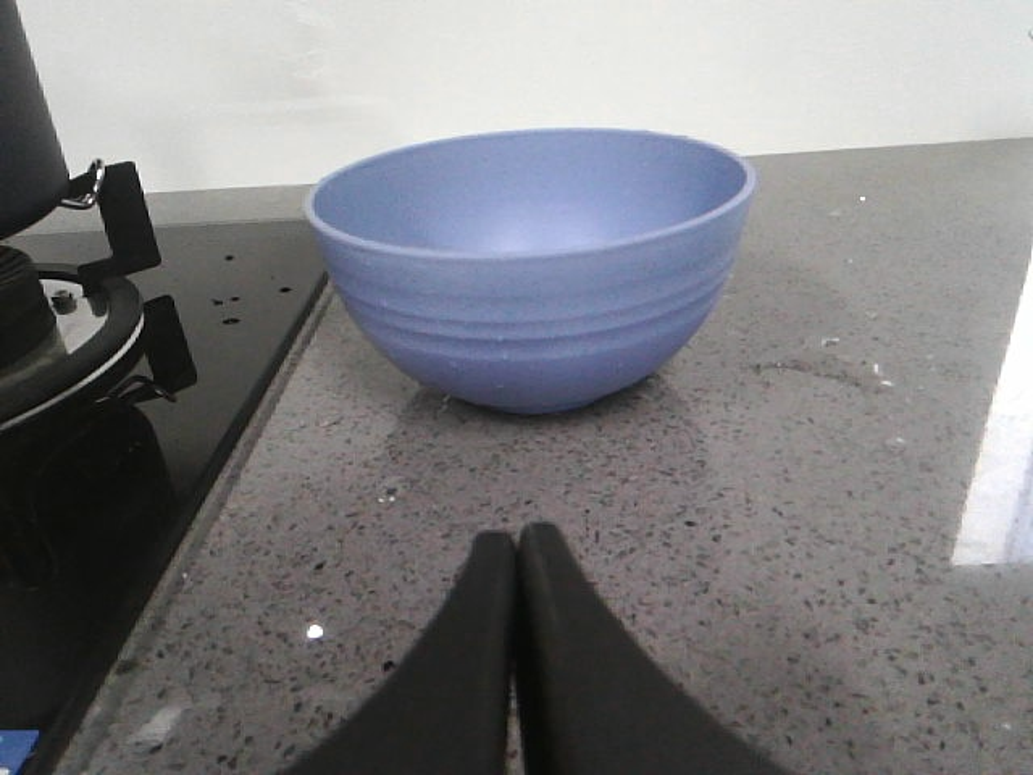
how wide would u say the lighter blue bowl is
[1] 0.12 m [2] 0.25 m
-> [1] 0.12 m
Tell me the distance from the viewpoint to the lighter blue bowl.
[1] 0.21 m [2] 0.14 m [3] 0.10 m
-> [1] 0.21 m
